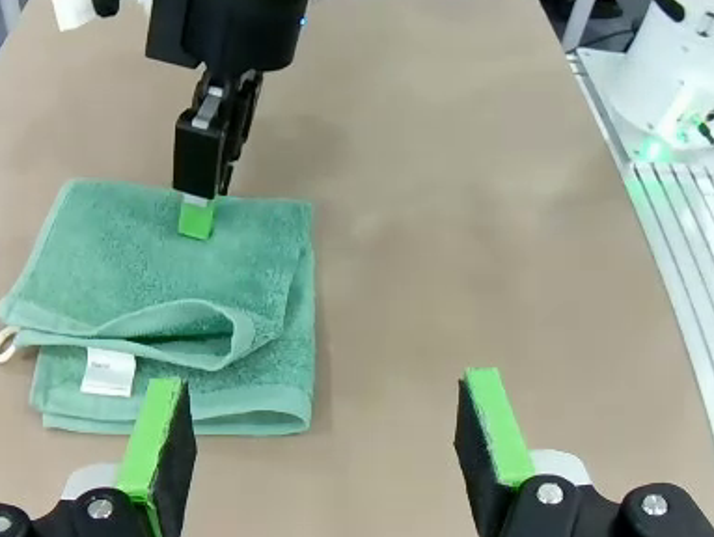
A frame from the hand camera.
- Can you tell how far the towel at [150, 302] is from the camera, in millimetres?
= 424
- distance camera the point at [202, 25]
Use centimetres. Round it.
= 37
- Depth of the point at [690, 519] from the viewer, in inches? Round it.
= 4
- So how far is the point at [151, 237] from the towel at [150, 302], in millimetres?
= 59
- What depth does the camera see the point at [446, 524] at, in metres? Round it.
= 0.37
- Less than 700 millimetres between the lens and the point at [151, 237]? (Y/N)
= Y
